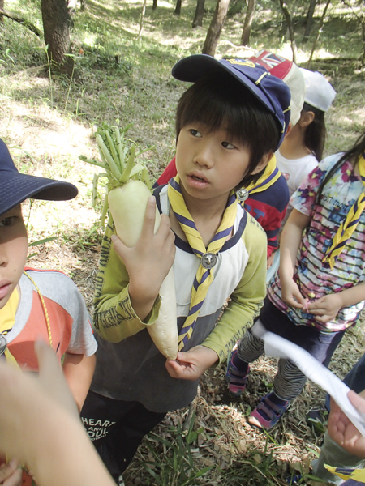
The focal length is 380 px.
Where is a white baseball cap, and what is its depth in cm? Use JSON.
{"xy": [318, 90], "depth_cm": 116.3}
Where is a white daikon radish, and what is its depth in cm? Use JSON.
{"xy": [131, 223], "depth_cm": 60.6}
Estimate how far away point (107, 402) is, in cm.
80.0
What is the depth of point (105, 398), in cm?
79.5
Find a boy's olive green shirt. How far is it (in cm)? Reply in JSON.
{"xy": [132, 337], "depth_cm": 73.5}
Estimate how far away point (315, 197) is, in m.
0.922
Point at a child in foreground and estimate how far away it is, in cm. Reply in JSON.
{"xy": [217, 230], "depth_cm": 67.8}
